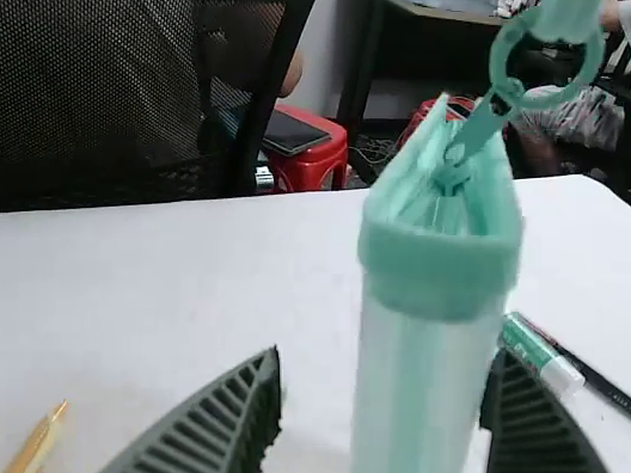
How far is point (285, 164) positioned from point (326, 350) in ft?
3.618

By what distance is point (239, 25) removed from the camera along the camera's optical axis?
58.6cm

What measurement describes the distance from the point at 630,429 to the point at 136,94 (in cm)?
53.8

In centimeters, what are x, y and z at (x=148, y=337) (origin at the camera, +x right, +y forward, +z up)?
(-11.0, 35.4, -6.7)

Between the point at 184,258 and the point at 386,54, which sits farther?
the point at 386,54

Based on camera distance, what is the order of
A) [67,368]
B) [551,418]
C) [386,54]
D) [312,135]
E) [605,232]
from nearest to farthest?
[551,418], [67,368], [605,232], [312,135], [386,54]

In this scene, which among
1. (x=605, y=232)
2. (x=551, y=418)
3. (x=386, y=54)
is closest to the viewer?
(x=551, y=418)

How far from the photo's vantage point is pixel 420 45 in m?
2.447

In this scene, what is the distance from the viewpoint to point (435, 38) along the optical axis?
2.448 meters

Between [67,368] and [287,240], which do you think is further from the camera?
[287,240]

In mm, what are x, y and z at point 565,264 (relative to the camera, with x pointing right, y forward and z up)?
(240, 521, -27)

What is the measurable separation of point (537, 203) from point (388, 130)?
2.063m

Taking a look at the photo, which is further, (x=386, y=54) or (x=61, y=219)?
(x=386, y=54)

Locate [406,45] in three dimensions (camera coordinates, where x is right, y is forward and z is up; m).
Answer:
(0.404, 2.429, 0.841)

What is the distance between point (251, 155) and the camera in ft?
2.311

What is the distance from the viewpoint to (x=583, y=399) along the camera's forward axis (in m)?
0.371

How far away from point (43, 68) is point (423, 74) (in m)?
2.231

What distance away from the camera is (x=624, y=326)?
45.3 centimetres

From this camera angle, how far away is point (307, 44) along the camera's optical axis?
7.914 feet

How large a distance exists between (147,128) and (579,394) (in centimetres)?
50.2

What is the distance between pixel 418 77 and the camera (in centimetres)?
253.3

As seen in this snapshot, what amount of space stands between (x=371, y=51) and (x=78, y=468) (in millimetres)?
2286

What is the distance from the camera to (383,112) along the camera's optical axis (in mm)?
2584
